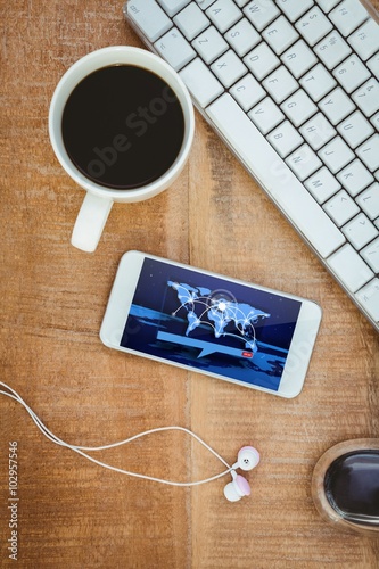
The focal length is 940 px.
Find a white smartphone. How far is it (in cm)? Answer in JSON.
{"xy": [212, 323], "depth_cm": 61.4}
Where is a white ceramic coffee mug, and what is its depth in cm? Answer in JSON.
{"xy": [95, 189], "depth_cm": 53.5}
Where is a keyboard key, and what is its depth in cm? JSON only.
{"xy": [277, 175], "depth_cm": 58.5}
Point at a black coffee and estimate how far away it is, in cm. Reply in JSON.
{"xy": [123, 126], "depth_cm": 56.5}
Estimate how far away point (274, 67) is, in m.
0.578
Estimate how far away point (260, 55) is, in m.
0.577
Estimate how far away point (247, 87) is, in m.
0.579
